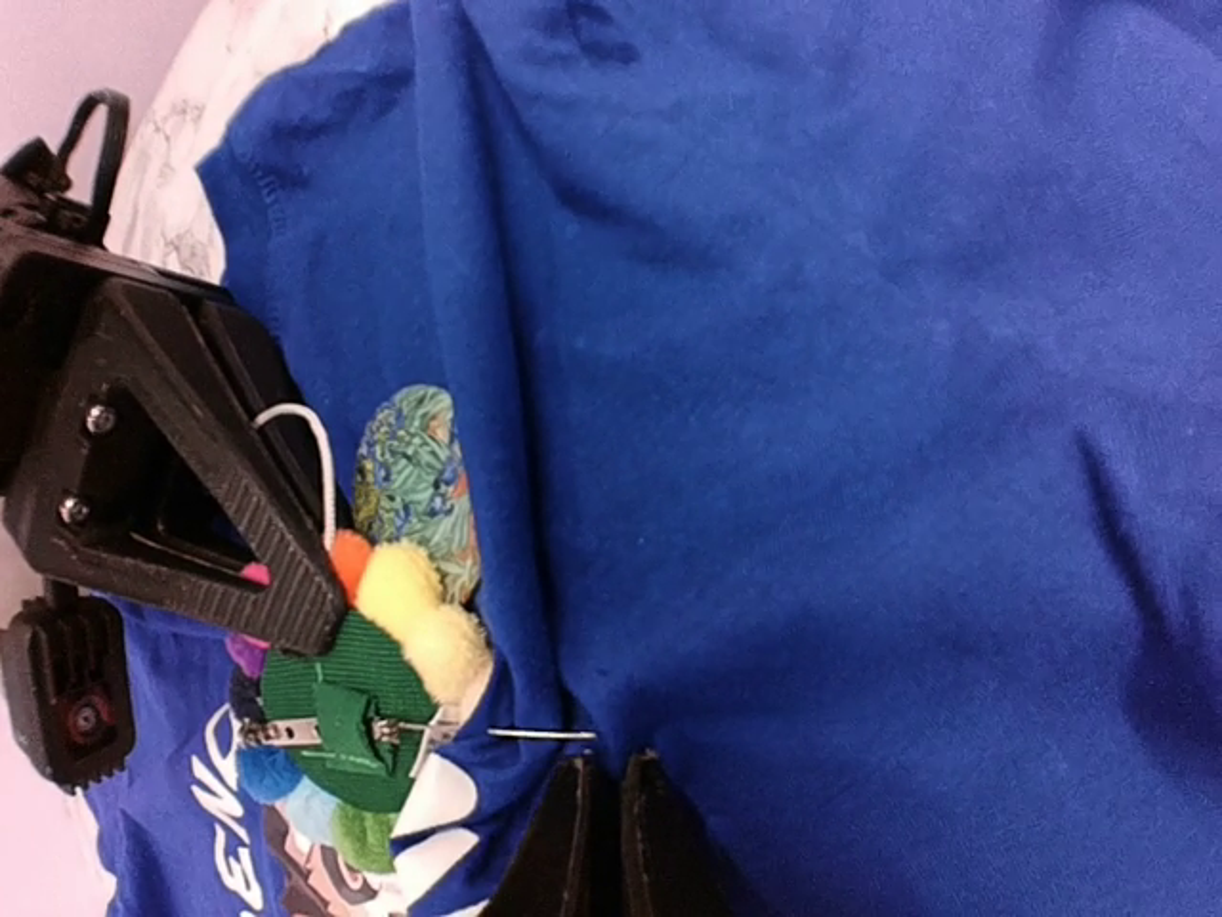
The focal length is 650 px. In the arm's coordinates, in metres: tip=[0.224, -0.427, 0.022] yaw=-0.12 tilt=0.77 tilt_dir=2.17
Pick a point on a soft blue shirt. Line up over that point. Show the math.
Soft blue shirt: at (862, 381)
Where the gripper would land: (608, 785)
Offset right in the picture ≈ 0.038 m
Offset up in the picture ≈ 0.060 m
Picture right, in the arm's axes = (cos(yaw), sin(yaw)) = (cos(-0.12), sin(-0.12)) = (0.993, -0.120)
Picture up, in the arm's axes = (-sin(yaw), cos(yaw)) = (0.120, 0.993)
Move = offset right × picture right + offset up × picture up = 0.038 × (0.993, -0.120) + 0.060 × (0.120, 0.993) = (0.045, 0.055) m
Goal = tip + move = (0.224, -0.427) + (0.045, 0.055) = (0.269, -0.372) m
Distance to move = √(0.045² + 0.055²) = 0.071 m
Lined up before moving (within 0.02 m)? 0.071 ≥ 0.02, so no
